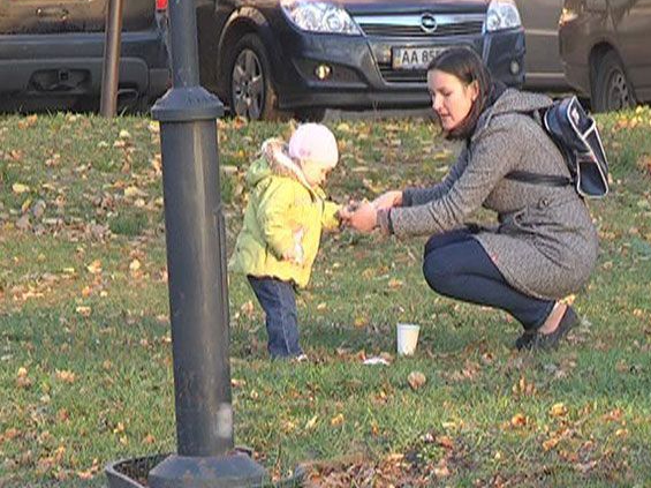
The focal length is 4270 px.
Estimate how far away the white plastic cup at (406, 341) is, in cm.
1591.4
